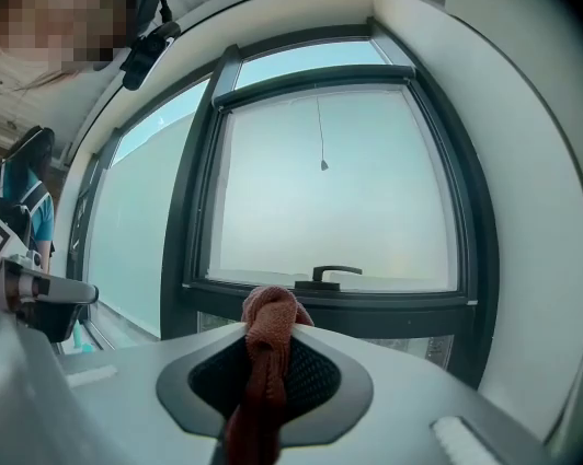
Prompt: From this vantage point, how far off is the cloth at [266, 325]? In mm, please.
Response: Approximately 81 mm.

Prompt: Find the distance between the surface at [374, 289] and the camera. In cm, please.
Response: 42.1 cm from the camera.

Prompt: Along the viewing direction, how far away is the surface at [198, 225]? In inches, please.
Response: Maybe 20.6 in.

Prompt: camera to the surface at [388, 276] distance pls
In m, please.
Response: 0.422 m, roughly.

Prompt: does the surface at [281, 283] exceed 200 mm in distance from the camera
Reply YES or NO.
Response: YES

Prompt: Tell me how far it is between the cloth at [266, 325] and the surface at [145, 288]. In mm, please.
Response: It's about 927 mm.

